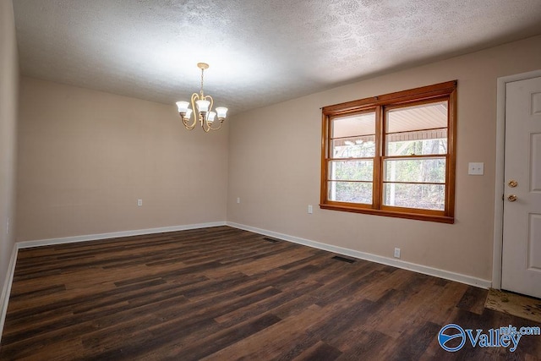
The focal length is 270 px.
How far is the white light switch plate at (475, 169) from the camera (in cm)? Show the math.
Endpoints: (467, 169), (484, 169)
Physical size ≈ 17.3 cm
Size in the image = 484 − 467 = 17 px
Distance from the camera = focal length × physical size ÷ size in the image = 270 × 17.3 ÷ 17 = 274.8 cm
